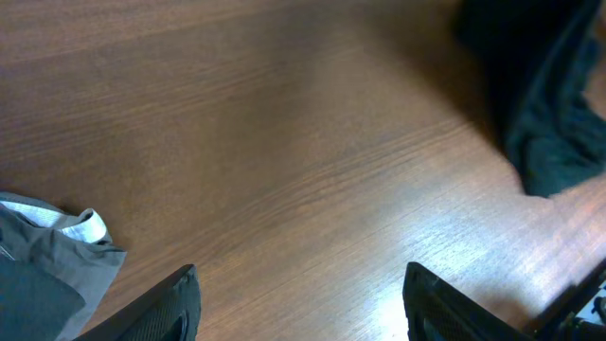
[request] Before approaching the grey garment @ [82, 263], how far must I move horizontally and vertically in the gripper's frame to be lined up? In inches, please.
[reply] left 7.8 / down 4.8
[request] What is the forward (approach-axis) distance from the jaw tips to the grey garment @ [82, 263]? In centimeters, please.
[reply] 13.8
